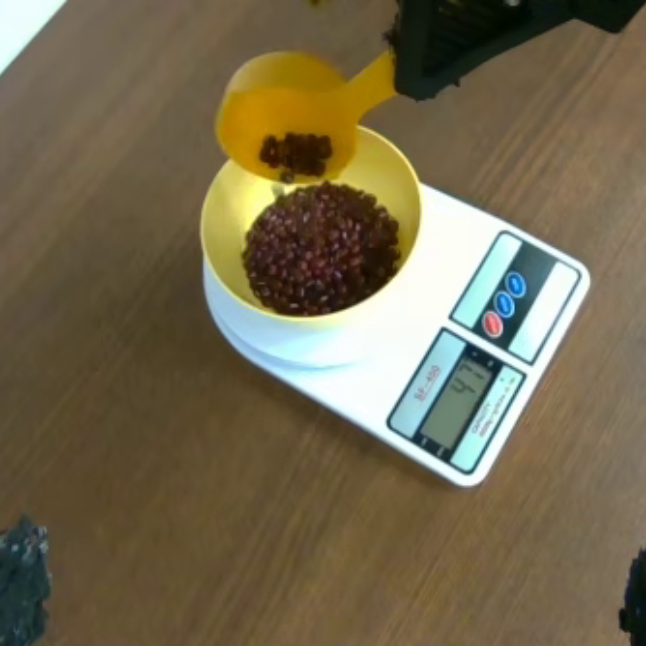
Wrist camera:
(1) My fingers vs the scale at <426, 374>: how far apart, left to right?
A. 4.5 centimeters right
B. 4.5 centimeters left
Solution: A.
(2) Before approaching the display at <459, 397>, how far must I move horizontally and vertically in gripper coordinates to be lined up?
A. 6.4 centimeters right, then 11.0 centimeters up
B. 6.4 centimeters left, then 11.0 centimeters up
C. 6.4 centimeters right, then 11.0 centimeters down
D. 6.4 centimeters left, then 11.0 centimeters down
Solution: C.
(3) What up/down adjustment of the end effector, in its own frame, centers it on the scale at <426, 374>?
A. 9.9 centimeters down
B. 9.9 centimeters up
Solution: A.
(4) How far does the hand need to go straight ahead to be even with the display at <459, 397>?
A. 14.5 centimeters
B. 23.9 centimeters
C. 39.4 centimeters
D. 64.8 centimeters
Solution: B.
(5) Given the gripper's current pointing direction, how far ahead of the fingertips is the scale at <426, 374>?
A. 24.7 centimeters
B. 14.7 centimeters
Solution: A.
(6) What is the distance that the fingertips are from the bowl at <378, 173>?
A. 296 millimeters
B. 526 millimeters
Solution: A.
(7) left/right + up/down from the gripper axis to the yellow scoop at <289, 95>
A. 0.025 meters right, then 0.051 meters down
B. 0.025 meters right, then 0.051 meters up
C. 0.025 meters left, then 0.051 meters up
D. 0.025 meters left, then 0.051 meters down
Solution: C.
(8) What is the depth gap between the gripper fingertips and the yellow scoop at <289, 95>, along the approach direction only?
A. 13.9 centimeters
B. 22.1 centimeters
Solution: B.
